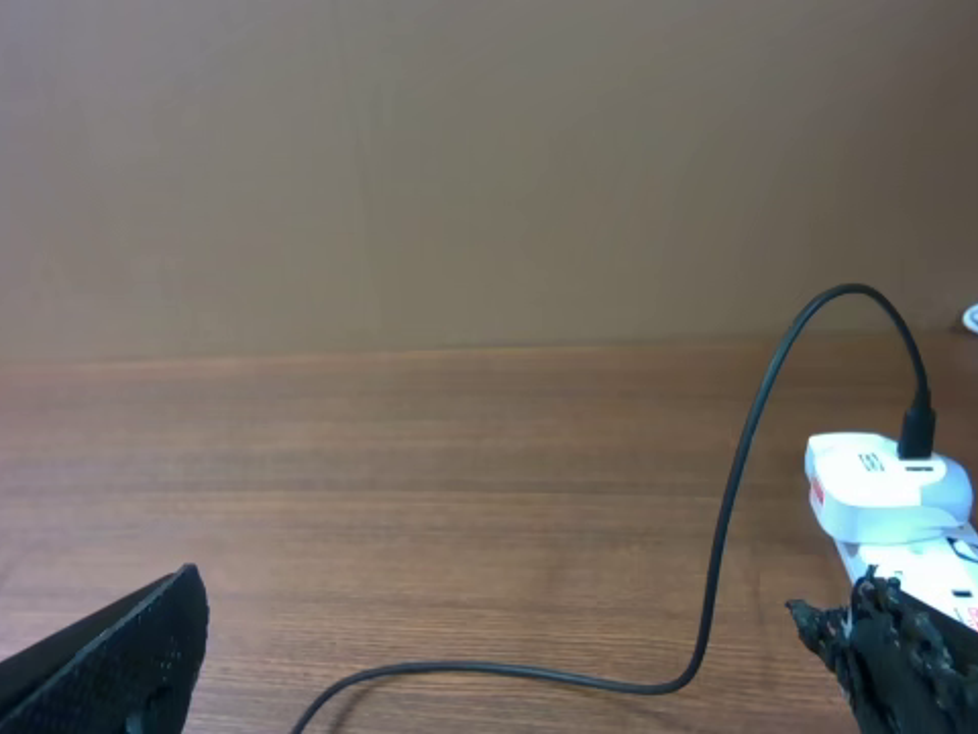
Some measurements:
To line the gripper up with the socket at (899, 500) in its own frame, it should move 175 mm right and 115 mm down.
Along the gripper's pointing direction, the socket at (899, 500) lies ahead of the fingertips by 184 mm.
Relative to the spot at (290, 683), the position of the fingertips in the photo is higher.
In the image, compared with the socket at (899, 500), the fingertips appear lower.
